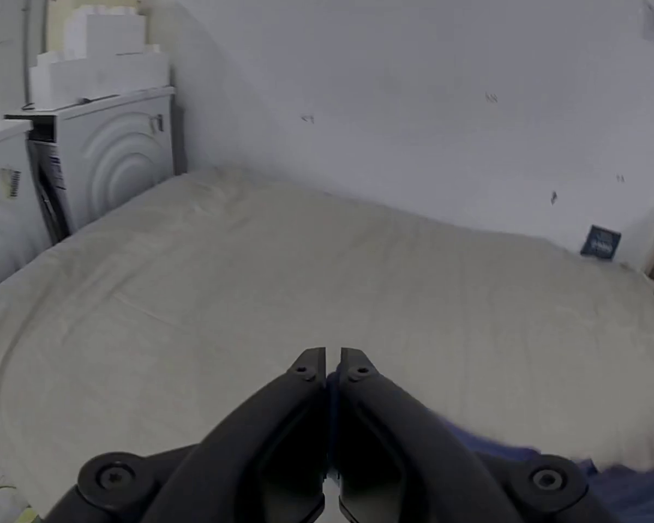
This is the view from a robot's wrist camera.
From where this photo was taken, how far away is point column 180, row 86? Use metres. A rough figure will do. 1.17 m.
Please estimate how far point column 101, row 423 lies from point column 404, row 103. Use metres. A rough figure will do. 1.17 m.
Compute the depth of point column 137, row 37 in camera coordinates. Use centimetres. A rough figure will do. 82 cm.
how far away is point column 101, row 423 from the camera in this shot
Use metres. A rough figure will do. 0.36 m.
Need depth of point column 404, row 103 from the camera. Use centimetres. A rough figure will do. 95 cm.
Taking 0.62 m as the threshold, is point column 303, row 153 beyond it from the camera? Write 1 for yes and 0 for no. 1
